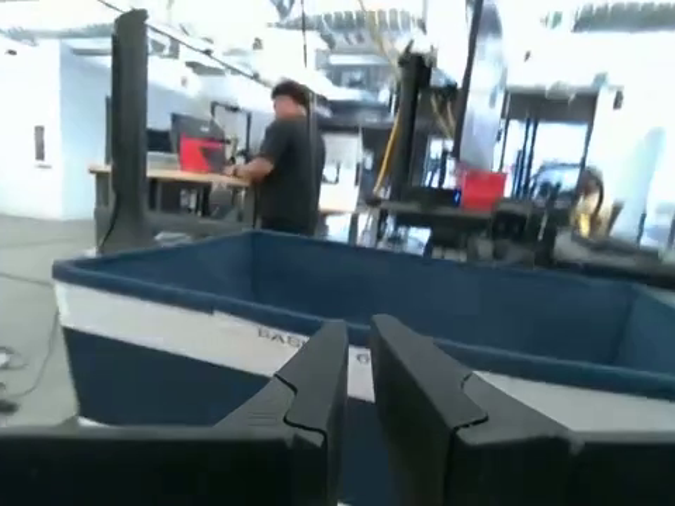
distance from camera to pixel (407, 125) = 1.23 m
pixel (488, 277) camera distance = 0.46 m
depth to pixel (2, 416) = 1.71 m
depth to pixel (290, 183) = 2.61 m
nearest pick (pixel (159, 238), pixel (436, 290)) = Pixel (436, 290)
